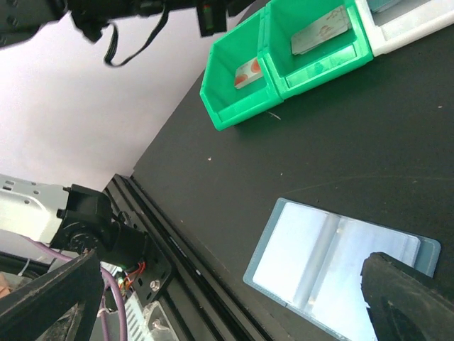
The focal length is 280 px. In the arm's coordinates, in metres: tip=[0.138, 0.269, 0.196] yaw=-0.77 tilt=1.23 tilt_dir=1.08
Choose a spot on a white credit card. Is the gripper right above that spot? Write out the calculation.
White credit card: at (335, 23)
Spot straight below the gripper: (381, 339)
Error right in the picture ≈ 0.071 m, ignoring height (the point only appears left of the landing spot because of the viewpoint)
Error up in the picture ≈ 0.410 m
Picture right, in the arm's axes = (cos(yaw), sin(yaw)) = (cos(-0.77), sin(-0.77)) = (0.718, -0.696)
Picture up, in the arm's axes = (-sin(yaw), cos(yaw)) = (0.696, 0.718)
Move = error right · picture right + error up · picture up = 0.071 · (0.718, -0.696) + 0.410 · (0.696, 0.718) = (0.336, 0.245) m
Goal = tip + move = (0.138, 0.269) + (0.336, 0.245) = (0.474, 0.514) m
Distance to move = √(0.336² + 0.245²) = 0.416 m
Lined up (within 0.02 m)? 0.416 ≥ 0.02, so no
